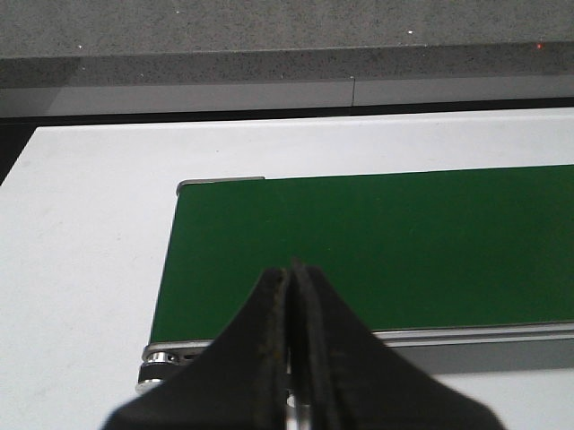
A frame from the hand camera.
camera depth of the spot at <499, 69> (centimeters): 52.6
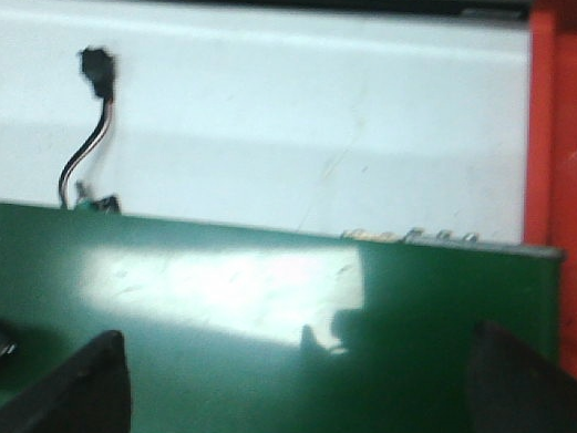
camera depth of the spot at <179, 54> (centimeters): 39.8
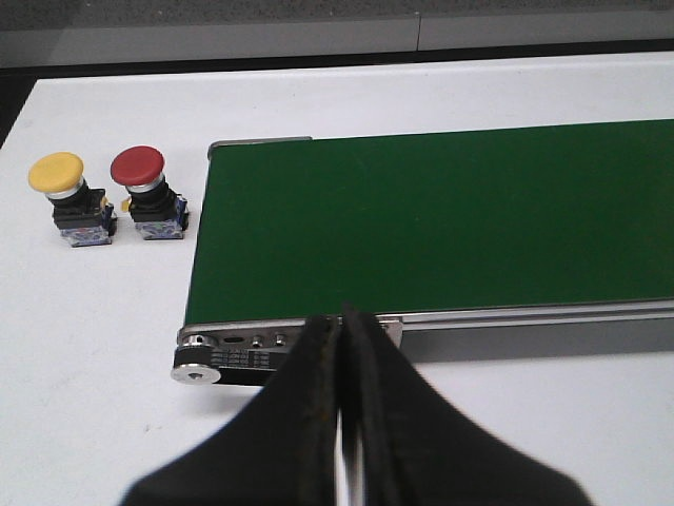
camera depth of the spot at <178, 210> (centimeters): 41.8
